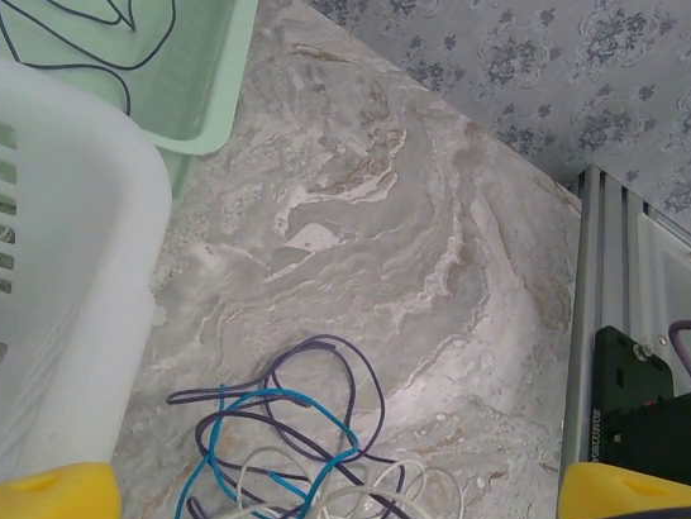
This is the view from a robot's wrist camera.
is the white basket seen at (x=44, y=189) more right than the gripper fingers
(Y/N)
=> N
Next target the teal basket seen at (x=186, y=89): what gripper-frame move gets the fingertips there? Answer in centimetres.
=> 9.5 to the left, 6.0 up and 26.9 forward
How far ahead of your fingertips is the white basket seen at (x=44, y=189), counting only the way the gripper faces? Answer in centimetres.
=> 9.2
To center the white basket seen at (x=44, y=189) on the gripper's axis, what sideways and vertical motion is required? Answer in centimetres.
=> 9.6 to the left and 3.6 up
